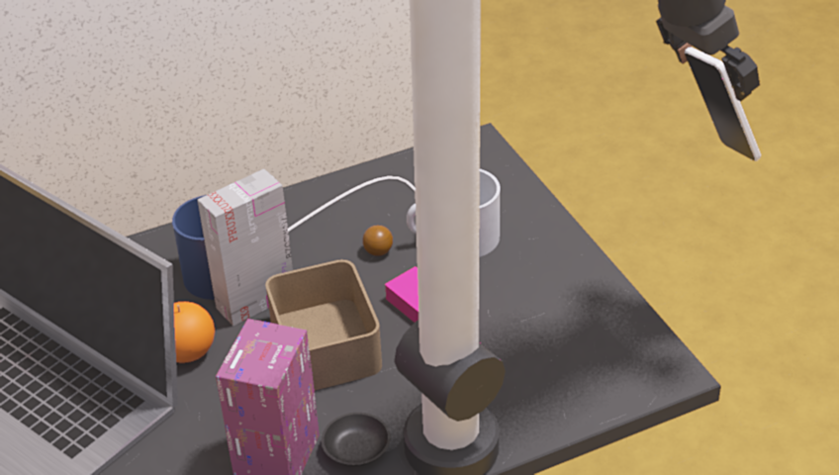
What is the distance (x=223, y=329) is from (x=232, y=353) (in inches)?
10.90

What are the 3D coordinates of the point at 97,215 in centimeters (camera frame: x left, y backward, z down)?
(48.6, -217.0, -3.4)

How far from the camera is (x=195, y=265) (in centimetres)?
179.2

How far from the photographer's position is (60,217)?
1659 mm

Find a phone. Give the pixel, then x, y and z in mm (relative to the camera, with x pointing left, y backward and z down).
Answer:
(722, 104), at (-336, -1593, -148)

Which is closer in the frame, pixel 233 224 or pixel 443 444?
pixel 443 444

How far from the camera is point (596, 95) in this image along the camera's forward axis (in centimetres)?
349.5

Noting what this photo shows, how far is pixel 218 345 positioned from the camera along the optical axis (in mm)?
1763

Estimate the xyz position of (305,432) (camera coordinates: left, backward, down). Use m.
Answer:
(0.127, -1.592, 0.216)

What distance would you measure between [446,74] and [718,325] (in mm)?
1751

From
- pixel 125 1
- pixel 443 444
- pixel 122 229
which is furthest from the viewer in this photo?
pixel 122 229

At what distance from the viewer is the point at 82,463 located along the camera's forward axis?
1.61 metres

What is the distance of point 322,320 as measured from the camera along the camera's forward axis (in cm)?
178.6

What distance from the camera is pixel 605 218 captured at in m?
3.15

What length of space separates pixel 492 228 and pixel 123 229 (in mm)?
652

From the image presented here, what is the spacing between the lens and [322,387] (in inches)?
66.98

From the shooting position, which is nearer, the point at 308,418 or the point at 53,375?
the point at 308,418

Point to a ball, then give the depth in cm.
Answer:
(377,240), 185.1 cm

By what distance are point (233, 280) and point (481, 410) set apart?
0.38 metres
